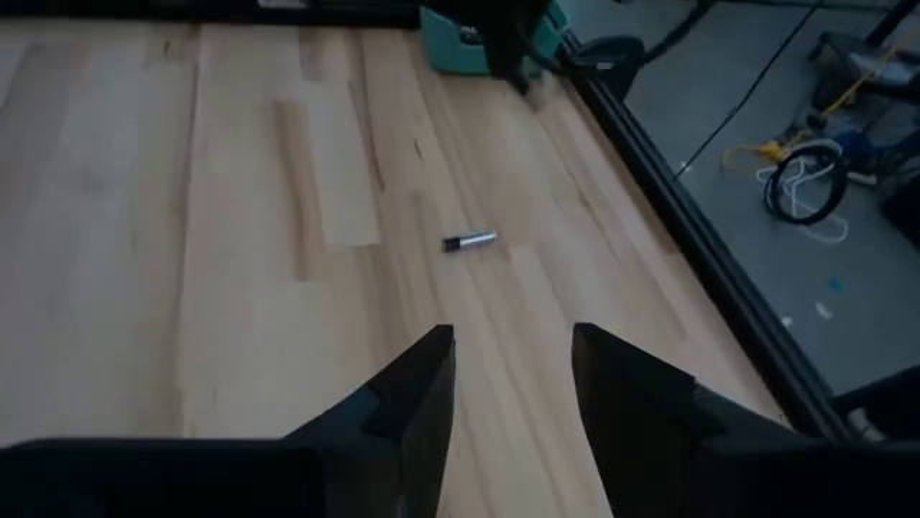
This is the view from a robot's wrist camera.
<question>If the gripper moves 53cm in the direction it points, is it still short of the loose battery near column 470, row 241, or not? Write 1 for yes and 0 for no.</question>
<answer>0</answer>
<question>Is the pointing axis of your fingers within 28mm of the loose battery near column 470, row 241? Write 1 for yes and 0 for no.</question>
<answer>0</answer>
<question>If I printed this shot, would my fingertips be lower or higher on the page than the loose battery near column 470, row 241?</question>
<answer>lower</answer>
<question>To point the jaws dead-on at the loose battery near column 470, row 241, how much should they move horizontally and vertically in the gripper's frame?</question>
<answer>0.6cm left, 5.7cm down</answer>
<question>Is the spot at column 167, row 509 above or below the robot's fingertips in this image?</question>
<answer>below</answer>
